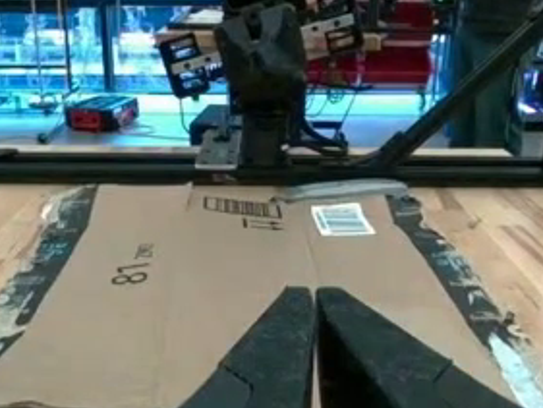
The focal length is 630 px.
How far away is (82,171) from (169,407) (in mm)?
553

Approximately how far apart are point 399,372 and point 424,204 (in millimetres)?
688

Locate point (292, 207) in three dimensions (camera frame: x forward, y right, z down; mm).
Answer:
(651, 22, 4)

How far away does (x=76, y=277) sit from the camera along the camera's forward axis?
481 millimetres

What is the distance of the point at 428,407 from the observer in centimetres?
6.4

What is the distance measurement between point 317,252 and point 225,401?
1.568ft

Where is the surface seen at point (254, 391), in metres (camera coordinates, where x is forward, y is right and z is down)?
(0.067, -0.002, 0.020)

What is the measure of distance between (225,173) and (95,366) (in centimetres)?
43.2

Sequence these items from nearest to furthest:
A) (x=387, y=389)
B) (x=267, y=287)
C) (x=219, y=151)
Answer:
(x=387, y=389) < (x=267, y=287) < (x=219, y=151)

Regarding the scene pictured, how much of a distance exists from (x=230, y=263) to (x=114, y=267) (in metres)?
0.093

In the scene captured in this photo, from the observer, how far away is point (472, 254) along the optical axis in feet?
1.994

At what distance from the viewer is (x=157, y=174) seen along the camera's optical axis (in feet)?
2.730

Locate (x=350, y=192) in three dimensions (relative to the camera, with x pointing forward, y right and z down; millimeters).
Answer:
(710, 89, -13)

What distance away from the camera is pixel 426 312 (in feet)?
1.469

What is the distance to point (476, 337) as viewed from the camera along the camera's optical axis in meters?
0.421

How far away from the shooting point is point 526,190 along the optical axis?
2.654 feet

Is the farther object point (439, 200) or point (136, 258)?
point (439, 200)

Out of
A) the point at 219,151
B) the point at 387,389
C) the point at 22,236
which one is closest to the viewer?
the point at 387,389

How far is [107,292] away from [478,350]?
261 mm

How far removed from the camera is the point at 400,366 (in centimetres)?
7.4

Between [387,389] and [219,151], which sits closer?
[387,389]

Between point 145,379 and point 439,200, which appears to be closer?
point 145,379

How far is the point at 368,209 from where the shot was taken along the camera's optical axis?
653 mm
